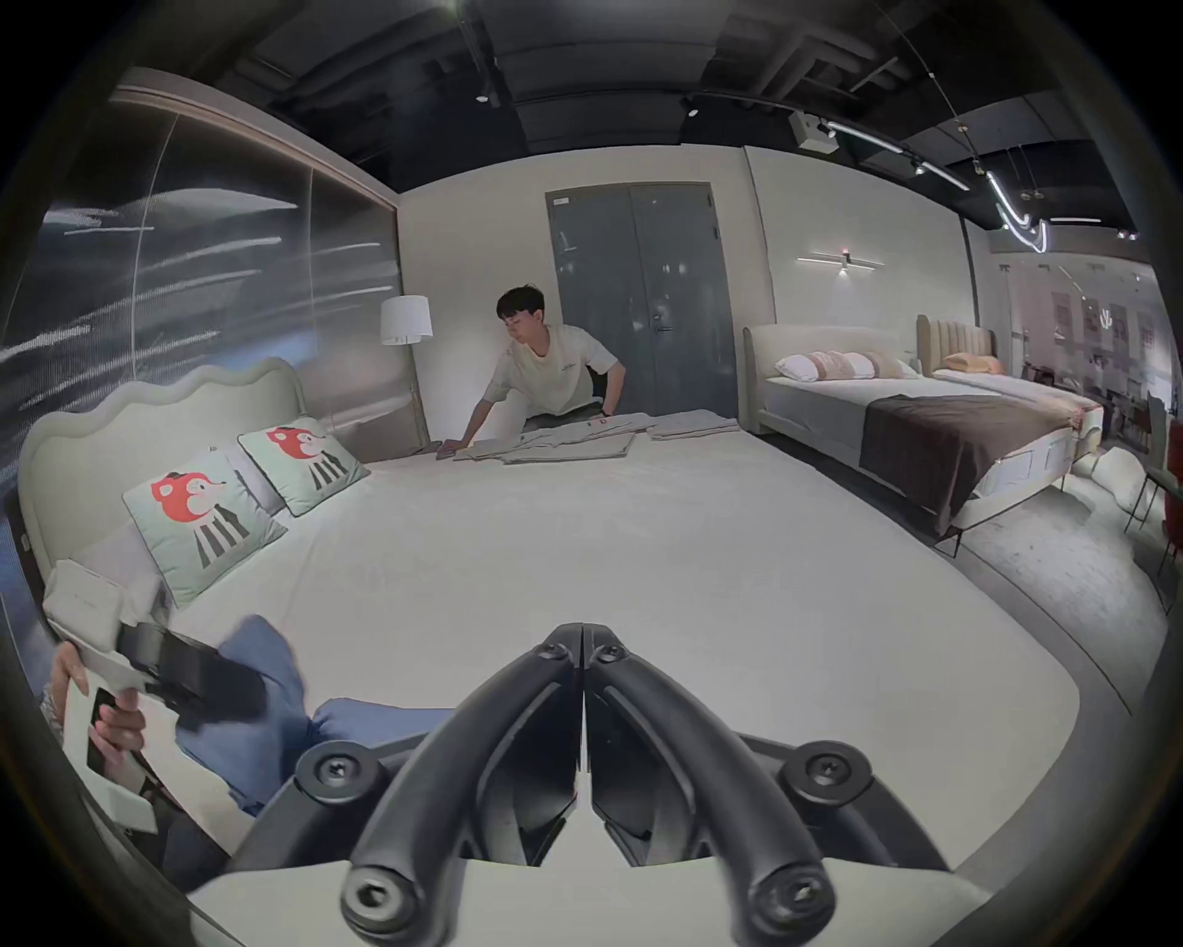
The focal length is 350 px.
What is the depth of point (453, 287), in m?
2.605
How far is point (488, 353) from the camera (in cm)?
279.8
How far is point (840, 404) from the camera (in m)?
1.632
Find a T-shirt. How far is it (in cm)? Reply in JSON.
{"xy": [556, 383], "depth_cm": 162.0}
